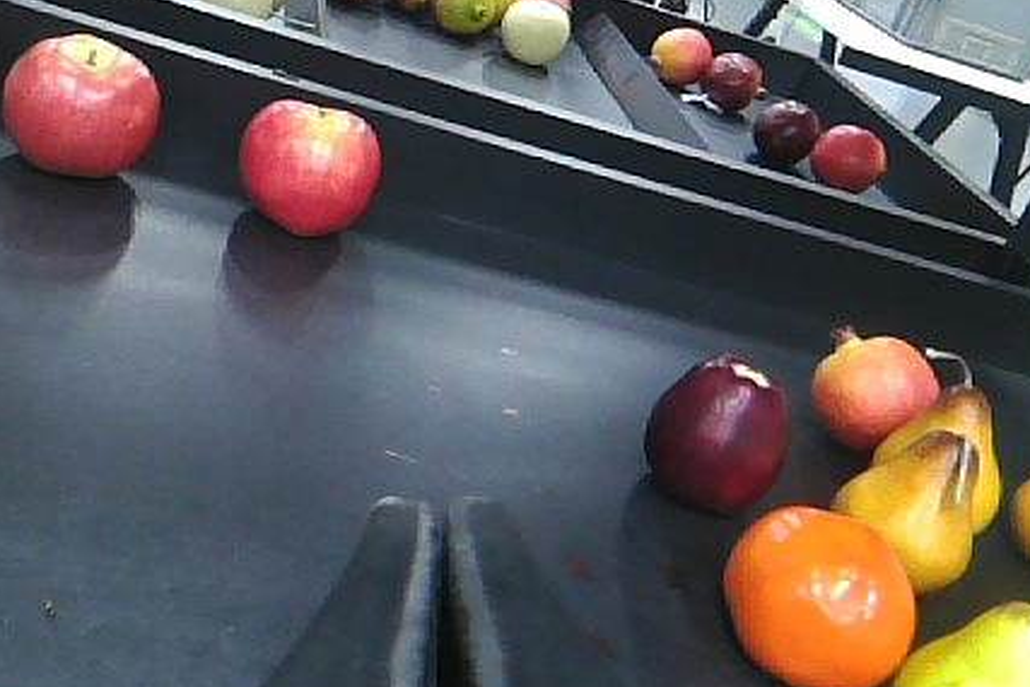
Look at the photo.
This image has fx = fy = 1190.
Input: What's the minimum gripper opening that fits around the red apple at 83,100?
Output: Something like 98 mm.
